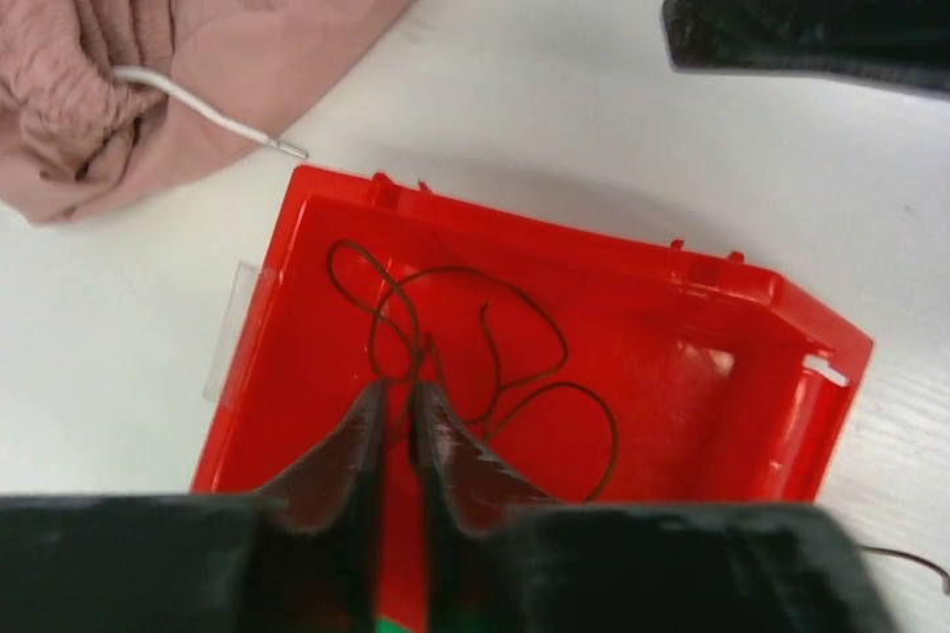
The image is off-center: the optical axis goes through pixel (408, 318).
How is the white drawstring positioned relative to the gripper's fingertips? Answer with x, y, z in cm, where the camera axes are x forward, y left, z up.
Answer:
(10.9, 8.8, 11.0)
